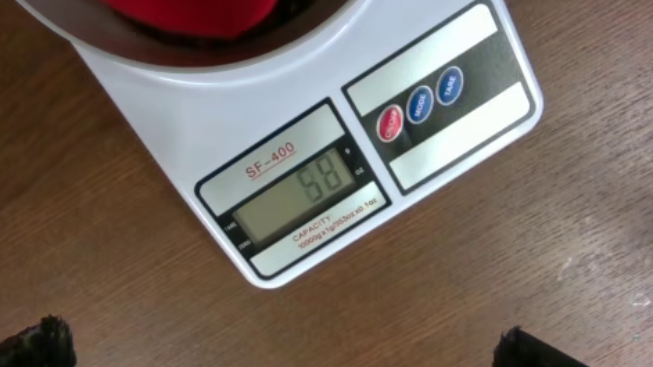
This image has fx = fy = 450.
The actual distance between the spot at (553, 148) and the spot at (204, 251) is close to 6.9 inches.
Taking depth into account, the spot at (233, 135) and the spot at (183, 61) are 2.2 inches apart.
How much farther the spot at (442, 277) is than the spot at (183, 61) from the camera: 4.0 inches.
The distance between the lens and the spot at (204, 251) is 8.4 inches.
The camera's distance to the spot at (165, 207) comes out to 8.2 inches.
Measured from the camera, the farther of the spot at (233, 135) and the spot at (462, 349) is the spot at (462, 349).
The estimated distance from the spot at (442, 277) to the spot at (462, 349) is 1.7 inches.
Seen from the camera, the spot at (553, 148) lies at a depth of 8.8 inches.
